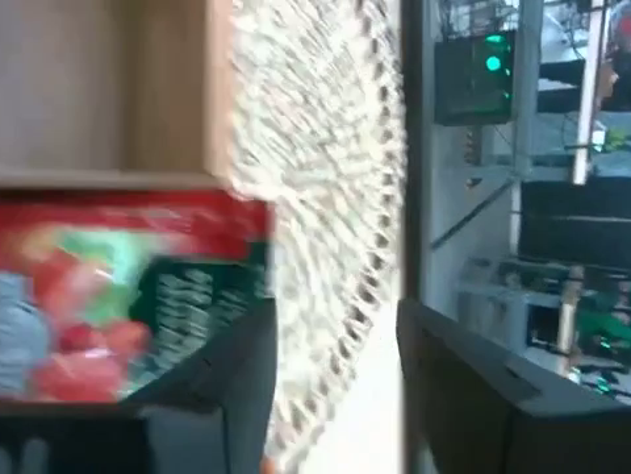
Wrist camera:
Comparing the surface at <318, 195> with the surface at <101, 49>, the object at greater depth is the surface at <318, 195>.
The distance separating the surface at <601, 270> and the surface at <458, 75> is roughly 81.9 inches.
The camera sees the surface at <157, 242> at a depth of 4.3 inches.
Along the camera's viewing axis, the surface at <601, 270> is 134.5 inches out.
